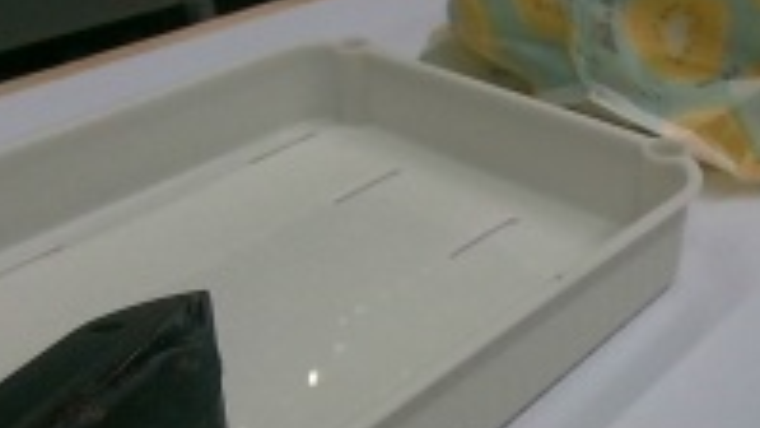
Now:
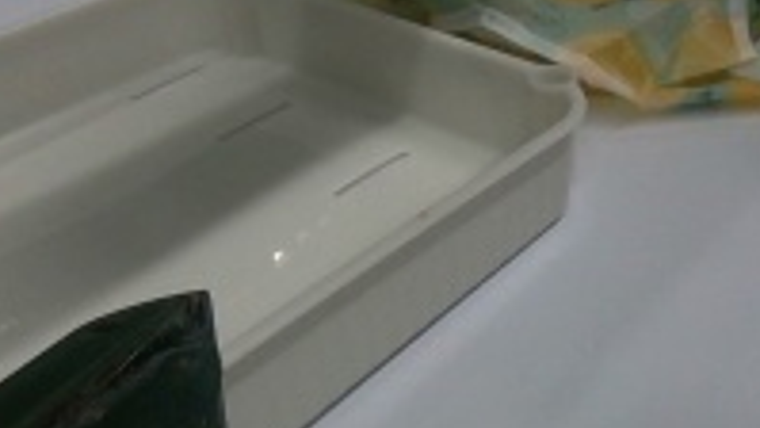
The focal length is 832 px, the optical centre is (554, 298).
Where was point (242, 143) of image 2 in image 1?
[357, 206]
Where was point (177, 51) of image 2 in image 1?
[292, 118]
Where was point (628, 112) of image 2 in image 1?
[729, 185]
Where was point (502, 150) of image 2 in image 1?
[615, 219]
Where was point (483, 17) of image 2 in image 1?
[591, 92]
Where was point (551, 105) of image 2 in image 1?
[666, 176]
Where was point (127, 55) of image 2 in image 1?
[248, 121]
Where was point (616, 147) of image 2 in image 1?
[718, 218]
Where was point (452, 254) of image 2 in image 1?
[578, 317]
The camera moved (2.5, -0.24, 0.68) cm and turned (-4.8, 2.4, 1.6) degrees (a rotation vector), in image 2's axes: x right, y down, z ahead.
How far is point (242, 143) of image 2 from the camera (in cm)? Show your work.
Same point in image 1: (357, 206)
Lens distortion: small
With the camera's turn undone = (357, 206) rotated by (4.8, -2.4, -1.6) degrees = (313, 139)
Shift in x = 313 - 242 = 71 px
Pixels from centre = 313 - 554 = -241 px
Depth = (focal length × move right - pixels from centre × move ahead) / shift = (832 × 2.5 - (-241) × 0.68) / 71 = (2080 - (-163.88)) / 71 = 2243.88 / 71 = 31.6 cm
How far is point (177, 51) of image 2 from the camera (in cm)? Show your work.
Same point in image 1: (292, 118)
Lens distortion: small
With the camera's turn undone = (292, 118) rotated by (4.8, -2.4, -1.6) degrees = (241, 49)
Shift in x = 241 - 177 = 64 px
Pixels from centre = 241 - 554 = -313 px
Depth = (focal length × move right - pixels from centre × move ahead) / shift = (832 × 2.5 - (-313) × 0.68) / 64 = (2080 - (-212.84)) / 64 = 2292.84 / 64 = 35.8 cm
